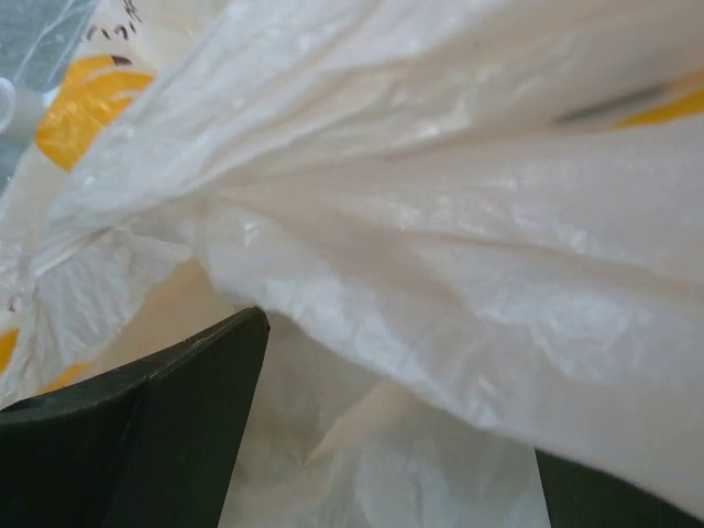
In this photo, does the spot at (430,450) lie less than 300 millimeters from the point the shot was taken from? Yep
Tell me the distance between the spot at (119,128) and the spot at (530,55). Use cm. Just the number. 15.6
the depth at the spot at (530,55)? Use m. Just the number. 0.174
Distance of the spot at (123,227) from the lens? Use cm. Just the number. 18.1
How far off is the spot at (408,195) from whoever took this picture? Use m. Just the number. 0.182
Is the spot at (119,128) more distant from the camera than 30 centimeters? Nope
